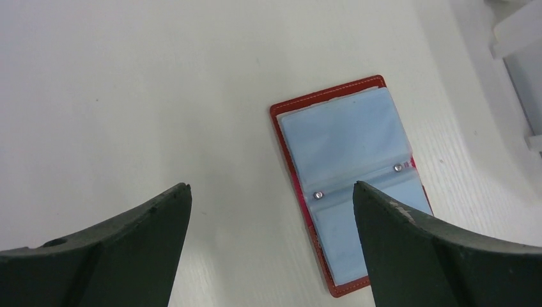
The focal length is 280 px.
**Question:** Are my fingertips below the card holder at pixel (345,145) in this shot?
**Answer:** yes

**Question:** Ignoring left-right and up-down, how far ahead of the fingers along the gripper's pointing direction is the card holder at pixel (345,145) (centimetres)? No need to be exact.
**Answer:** 7

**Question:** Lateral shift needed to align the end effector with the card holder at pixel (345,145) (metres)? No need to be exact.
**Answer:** right: 0.06

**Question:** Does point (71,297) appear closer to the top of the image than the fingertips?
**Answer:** no

